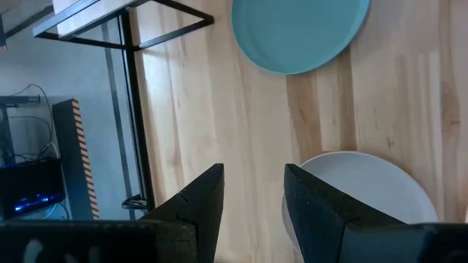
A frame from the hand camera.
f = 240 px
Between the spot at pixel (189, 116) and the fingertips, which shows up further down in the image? the fingertips
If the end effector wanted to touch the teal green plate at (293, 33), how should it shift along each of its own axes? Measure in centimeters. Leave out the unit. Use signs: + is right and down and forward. (7.0, -7.5, 26.4)
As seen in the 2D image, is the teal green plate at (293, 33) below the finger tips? no
